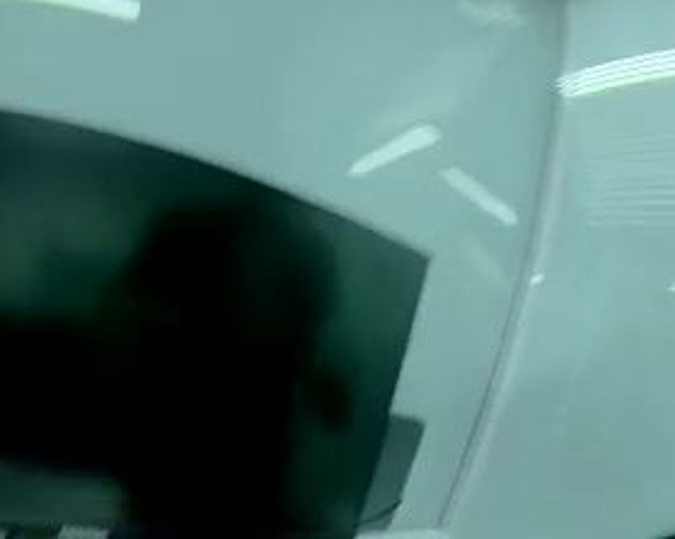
distance camera the spot at 238,254
34.2 centimeters
What is the distance between the camera and the spot at 339,223?
39.7 centimeters
What is the depth value of the spot at 335,484?
36.2 centimeters
